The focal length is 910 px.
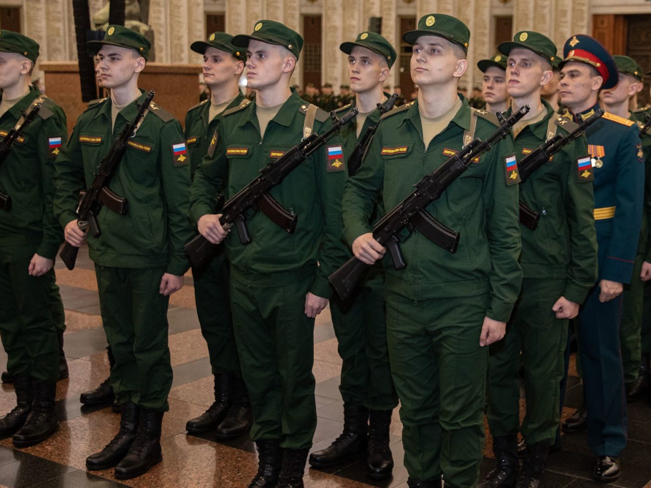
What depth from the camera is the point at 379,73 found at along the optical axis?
14.2ft

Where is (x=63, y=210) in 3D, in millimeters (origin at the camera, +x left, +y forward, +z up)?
(1204, 4361, 152)

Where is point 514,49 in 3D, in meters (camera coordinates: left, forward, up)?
(-0.74, 3.53, 0.76)

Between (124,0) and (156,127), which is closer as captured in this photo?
(156,127)

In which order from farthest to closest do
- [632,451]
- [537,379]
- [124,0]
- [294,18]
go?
[294,18]
[124,0]
[632,451]
[537,379]

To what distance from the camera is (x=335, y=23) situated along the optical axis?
75.3 ft

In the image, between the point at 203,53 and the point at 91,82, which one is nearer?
the point at 203,53

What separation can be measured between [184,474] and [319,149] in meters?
1.61

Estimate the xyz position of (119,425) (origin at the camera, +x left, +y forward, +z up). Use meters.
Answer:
(1.02, 4.64, -0.91)

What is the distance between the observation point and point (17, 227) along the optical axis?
4551mm

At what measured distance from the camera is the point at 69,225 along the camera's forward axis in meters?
4.17

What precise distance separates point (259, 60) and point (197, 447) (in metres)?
1.95

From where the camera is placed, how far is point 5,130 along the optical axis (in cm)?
463

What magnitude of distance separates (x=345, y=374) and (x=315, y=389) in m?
0.51

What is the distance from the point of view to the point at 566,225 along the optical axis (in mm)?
3592

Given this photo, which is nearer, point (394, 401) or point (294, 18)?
point (394, 401)

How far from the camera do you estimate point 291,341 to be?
145 inches

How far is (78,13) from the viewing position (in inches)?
289

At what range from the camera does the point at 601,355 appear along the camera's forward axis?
13.1 feet

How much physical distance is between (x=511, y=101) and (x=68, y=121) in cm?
705

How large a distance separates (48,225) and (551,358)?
2464 millimetres

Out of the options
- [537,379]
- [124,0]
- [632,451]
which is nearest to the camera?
[537,379]

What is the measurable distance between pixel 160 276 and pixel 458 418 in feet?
5.43
